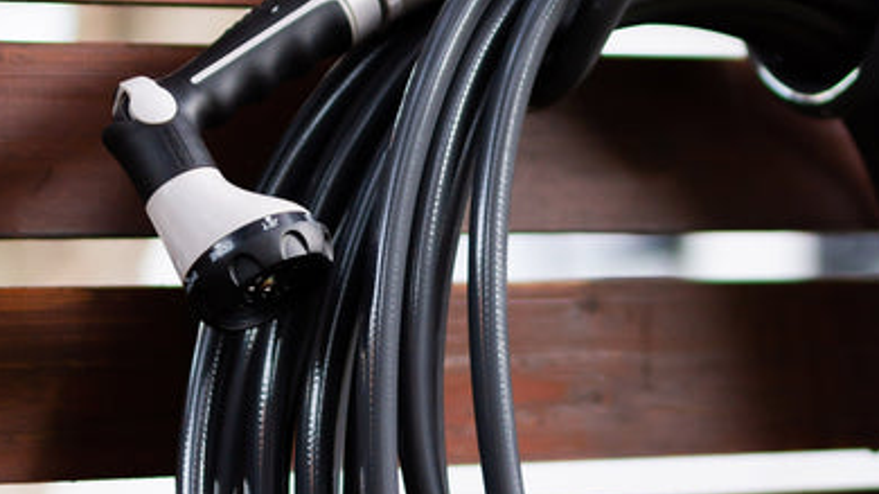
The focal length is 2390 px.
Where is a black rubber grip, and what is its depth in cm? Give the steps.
Location: (262, 50)
Opposite edges: (179, 107), (339, 1)
Apparent size = √((339 - 179)² + (107 - 1)²) = 192 px
Physical size ≈ 9.0 cm
Depth = focal length × physical size / apparent size = 2390 × 9.0 / 192 = 112.0 cm
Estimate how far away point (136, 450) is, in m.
1.189
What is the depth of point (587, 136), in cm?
128.2
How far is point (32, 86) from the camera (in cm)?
119.3
